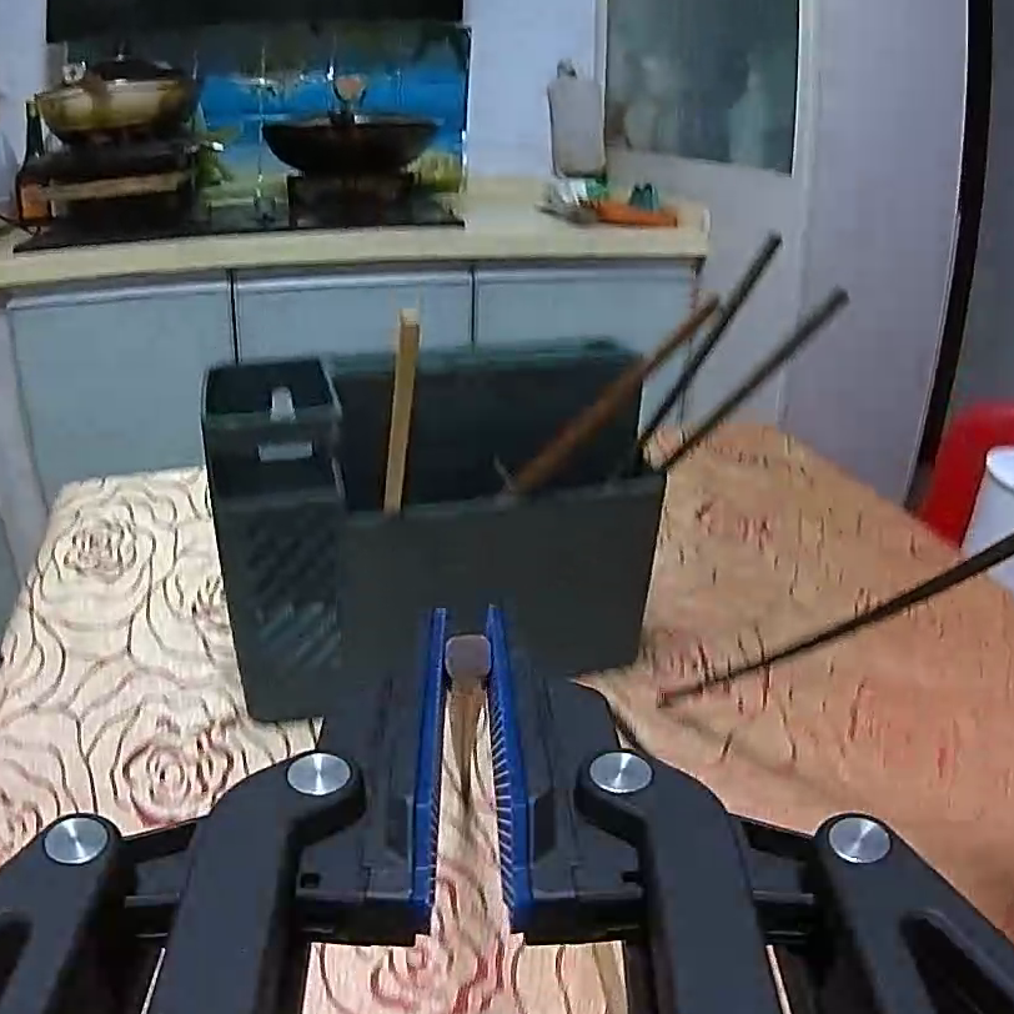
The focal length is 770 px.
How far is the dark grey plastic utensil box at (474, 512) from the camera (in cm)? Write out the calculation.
Real size ≈ 20.2 cm
Opposite edges: (222, 555), (661, 482)
Size in pixels = √((661 - 222)² + (555 - 482)²) = 445 px
Depth = focal length · real size / size in pixels = 770 · 20.2 / 445 = 35.0 cm
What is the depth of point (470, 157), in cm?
162.3
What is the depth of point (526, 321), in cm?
120.1
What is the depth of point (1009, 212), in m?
1.813
